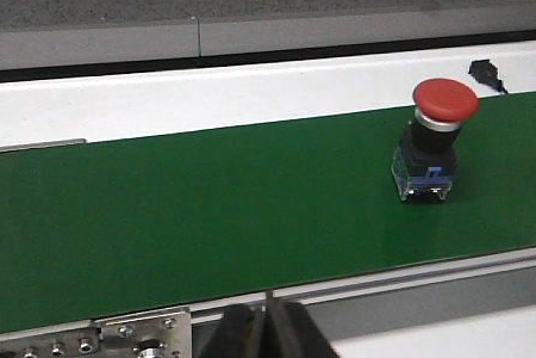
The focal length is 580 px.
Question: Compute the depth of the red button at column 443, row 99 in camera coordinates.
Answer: 33.5 centimeters

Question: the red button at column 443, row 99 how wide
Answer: 3.5 centimeters

